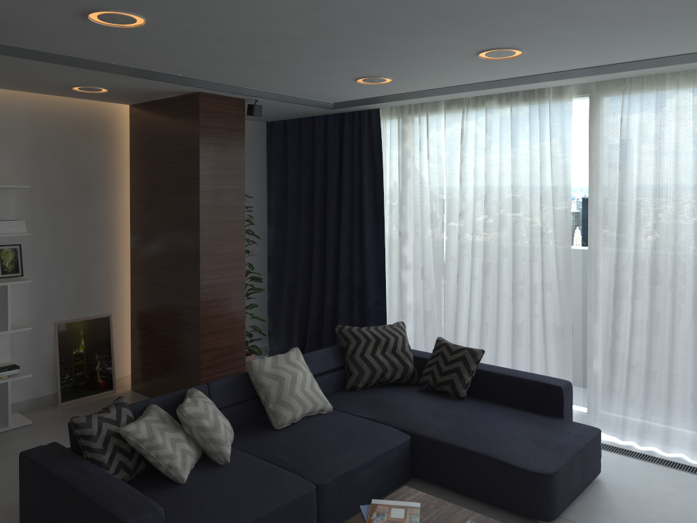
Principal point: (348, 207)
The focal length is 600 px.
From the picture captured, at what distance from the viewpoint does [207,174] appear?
474cm

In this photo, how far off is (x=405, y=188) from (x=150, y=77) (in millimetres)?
2423

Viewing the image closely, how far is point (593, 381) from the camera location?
436cm

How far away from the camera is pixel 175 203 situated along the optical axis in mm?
4900

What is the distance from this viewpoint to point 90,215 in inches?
206

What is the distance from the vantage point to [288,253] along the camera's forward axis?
6.36 meters

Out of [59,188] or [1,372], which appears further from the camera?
[59,188]

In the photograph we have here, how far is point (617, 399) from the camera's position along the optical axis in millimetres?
4265

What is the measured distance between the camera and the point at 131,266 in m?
5.36

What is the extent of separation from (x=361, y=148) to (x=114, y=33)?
3.07 metres

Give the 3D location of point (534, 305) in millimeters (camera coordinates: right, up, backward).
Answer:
(1455, -762, -4698)

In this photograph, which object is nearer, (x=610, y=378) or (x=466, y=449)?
(x=466, y=449)

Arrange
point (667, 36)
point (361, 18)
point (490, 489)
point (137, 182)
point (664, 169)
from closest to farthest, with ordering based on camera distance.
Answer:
1. point (361, 18)
2. point (667, 36)
3. point (490, 489)
4. point (664, 169)
5. point (137, 182)

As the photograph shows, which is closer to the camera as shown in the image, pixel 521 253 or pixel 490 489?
pixel 490 489

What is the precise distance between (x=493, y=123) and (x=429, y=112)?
631 millimetres

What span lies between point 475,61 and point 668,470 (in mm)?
2845

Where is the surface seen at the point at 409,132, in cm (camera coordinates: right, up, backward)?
(56, 69, -549)

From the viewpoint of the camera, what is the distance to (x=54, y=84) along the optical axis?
14.4 feet

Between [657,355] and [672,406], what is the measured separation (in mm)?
342

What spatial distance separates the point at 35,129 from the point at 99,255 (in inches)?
46.9

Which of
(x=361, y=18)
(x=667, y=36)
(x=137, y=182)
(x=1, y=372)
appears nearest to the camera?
(x=361, y=18)

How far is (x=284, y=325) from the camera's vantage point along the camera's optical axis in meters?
6.43

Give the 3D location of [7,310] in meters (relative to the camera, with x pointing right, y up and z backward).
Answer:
(-2.52, -0.76, -4.45)
